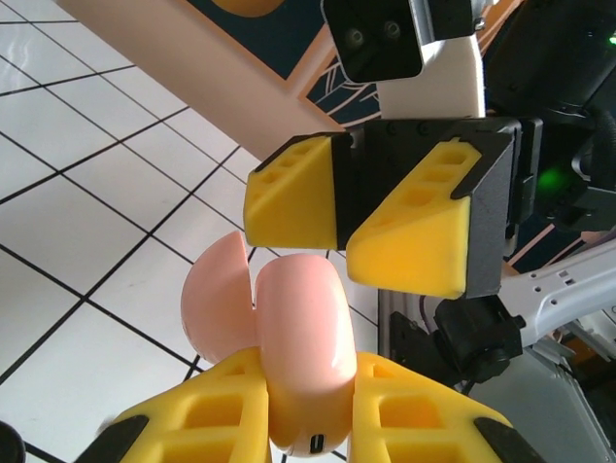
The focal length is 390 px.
| depth to the spot at [176, 138] | 525 millimeters. |
| depth to the spot at [374, 251] | 116 millimeters. |
| depth to the spot at [607, 295] | 380 millimeters. |
| depth to the spot at [83, 69] | 496 millimeters. |
| depth to the spot at [184, 274] | 372 millimeters. |
